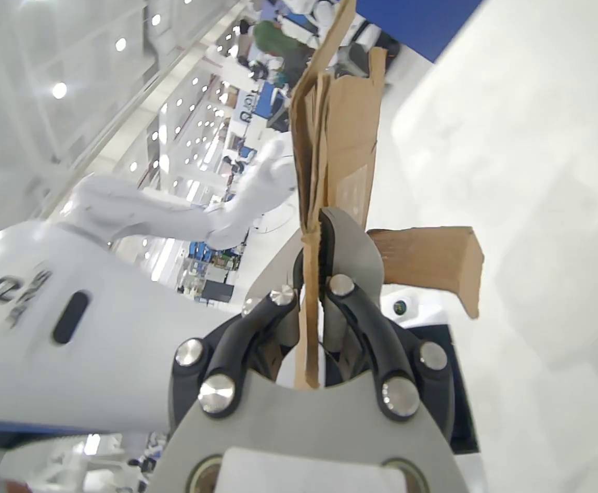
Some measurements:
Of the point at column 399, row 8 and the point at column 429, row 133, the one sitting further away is the point at column 399, row 8.
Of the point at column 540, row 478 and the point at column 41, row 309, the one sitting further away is the point at column 41, row 309.
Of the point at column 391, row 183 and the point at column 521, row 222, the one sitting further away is the point at column 391, row 183.
